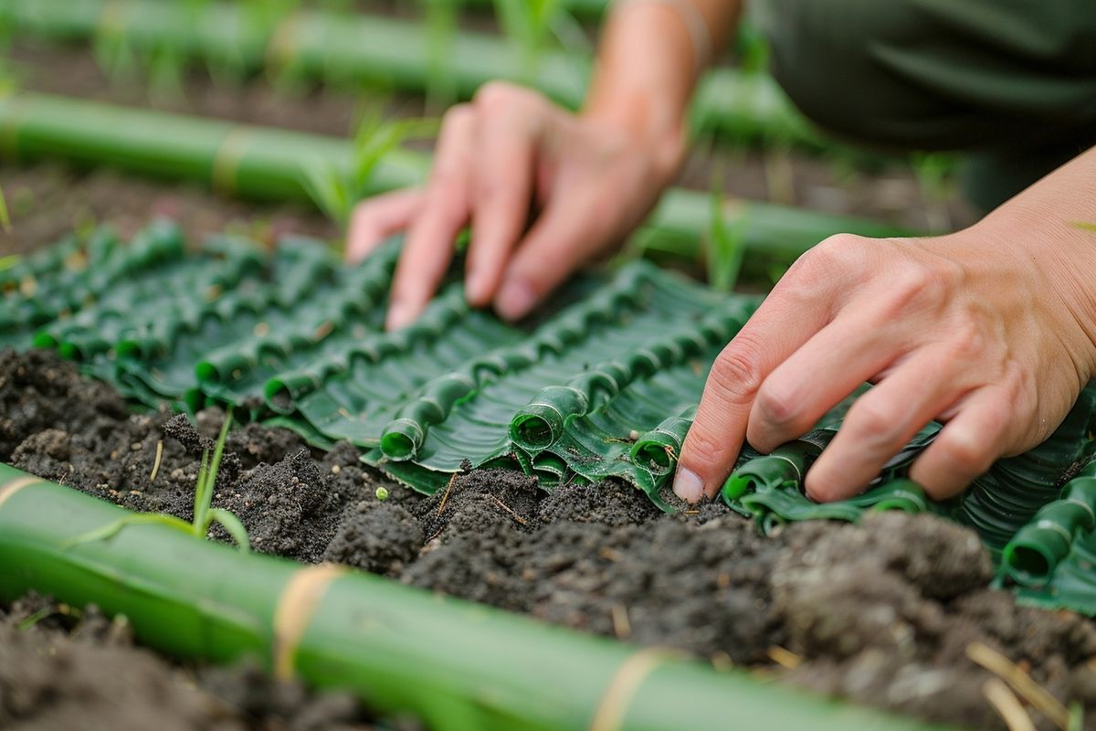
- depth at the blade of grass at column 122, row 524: 22.6 inches.
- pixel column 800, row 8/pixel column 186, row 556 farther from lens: Pixel column 800, row 8.
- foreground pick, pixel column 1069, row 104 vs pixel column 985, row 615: Pixel column 985, row 615.
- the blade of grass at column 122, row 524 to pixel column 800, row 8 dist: 18.7 inches.
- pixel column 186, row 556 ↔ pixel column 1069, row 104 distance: 19.3 inches.
